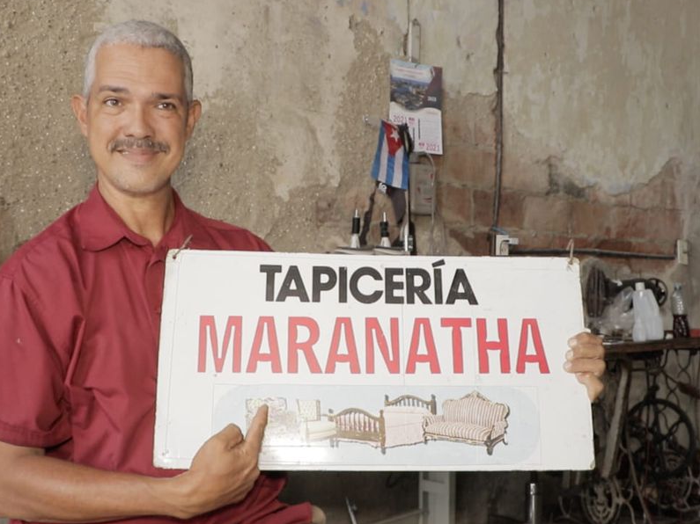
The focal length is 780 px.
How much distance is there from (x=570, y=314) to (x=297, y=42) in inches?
64.1

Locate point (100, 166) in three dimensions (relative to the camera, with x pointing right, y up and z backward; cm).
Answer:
(-47, 18, -148)

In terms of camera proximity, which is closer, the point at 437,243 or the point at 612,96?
the point at 437,243

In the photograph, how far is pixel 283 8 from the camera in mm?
2628

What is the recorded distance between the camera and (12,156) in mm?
1981

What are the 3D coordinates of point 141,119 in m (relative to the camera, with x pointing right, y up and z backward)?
(-0.38, 0.26, -1.44)

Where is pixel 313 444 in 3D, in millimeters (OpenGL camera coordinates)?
(-60, -295, -1266)

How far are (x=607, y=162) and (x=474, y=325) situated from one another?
2.94m

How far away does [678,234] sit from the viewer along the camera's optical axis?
4.51 metres

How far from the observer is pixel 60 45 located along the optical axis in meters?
2.07

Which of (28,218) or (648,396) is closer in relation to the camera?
(28,218)

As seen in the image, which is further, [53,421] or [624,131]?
[624,131]

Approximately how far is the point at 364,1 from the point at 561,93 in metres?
1.32

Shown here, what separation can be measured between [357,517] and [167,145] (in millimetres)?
1812

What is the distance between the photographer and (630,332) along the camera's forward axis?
3.61 m

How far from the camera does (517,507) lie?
3.54m

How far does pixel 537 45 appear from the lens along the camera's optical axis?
11.8 ft

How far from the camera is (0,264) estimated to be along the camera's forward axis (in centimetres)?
194

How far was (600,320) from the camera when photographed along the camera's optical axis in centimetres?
361

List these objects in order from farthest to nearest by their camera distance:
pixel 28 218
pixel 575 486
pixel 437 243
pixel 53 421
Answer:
pixel 575 486
pixel 437 243
pixel 28 218
pixel 53 421

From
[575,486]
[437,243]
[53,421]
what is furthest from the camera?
[575,486]

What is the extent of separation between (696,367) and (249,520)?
3902 mm

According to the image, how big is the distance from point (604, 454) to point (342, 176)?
195cm
